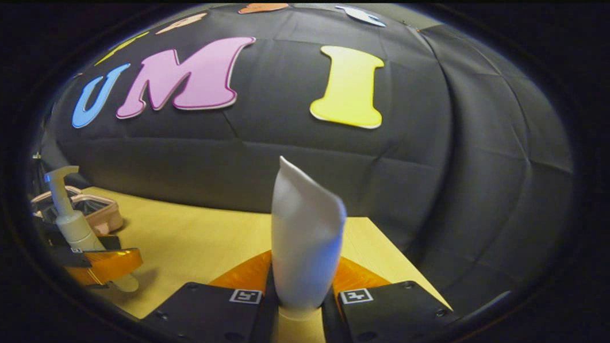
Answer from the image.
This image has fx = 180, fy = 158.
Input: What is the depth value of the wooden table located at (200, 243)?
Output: It's roughly 24.3 centimeters from the lens.
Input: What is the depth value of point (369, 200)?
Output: It's roughly 44.9 centimeters from the lens.
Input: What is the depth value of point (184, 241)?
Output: It's roughly 23.3 centimeters from the lens.
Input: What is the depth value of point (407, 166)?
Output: It's roughly 43.8 centimeters from the lens.
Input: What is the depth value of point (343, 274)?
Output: It's roughly 9.0 centimeters from the lens.
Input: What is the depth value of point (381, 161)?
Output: It's roughly 42.1 centimeters from the lens.
